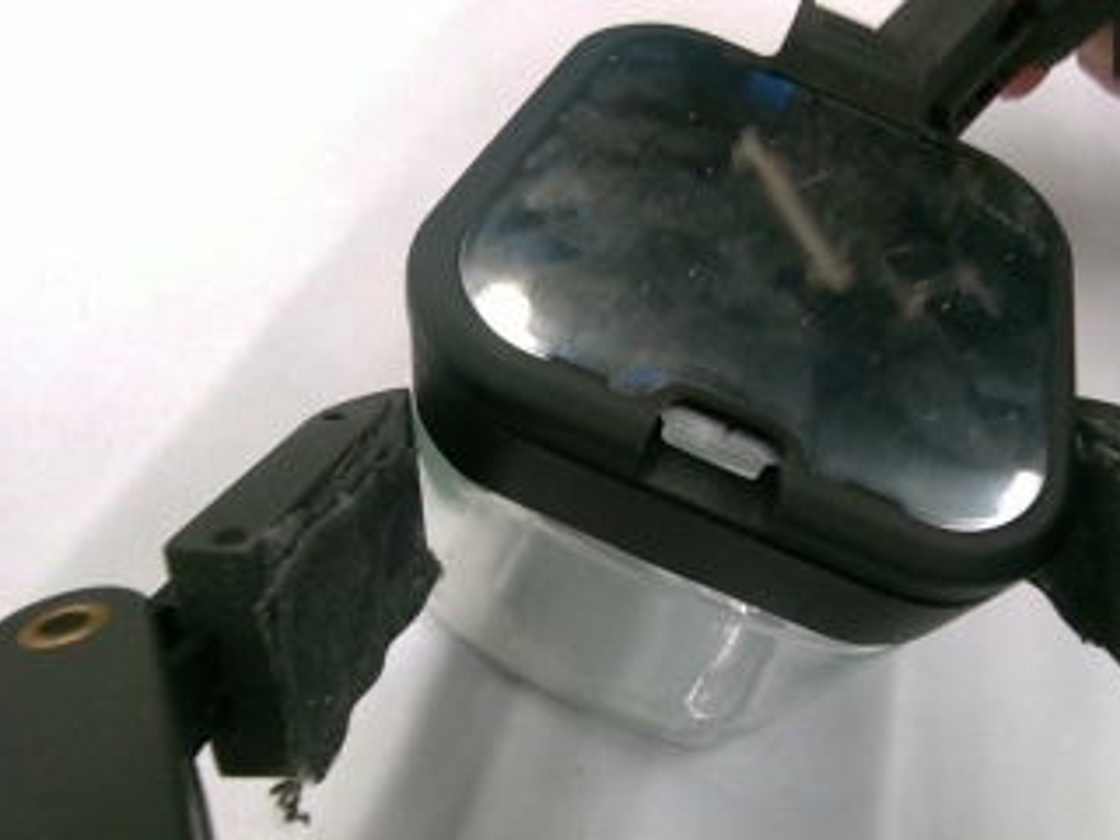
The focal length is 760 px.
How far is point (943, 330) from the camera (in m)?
0.088
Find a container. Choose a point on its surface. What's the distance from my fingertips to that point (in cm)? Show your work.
Where the fingertips would meet: at (716, 463), depth ≈ 11.2 cm
Container: at (743, 355), depth ≈ 8.0 cm
Forward = object depth - fingertip depth = 8.0 - 11.2 = -3.2 cm
Right of the fingertips ≈ 0.0 cm
Down from the fingertips ≈ -1.3 cm
Total distance = √(forward² + right² + down²) = √((-3.2)² + 0.0² + (-1.3)²) = 3.5 cm
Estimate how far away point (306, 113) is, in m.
0.211
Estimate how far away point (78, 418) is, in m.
0.147
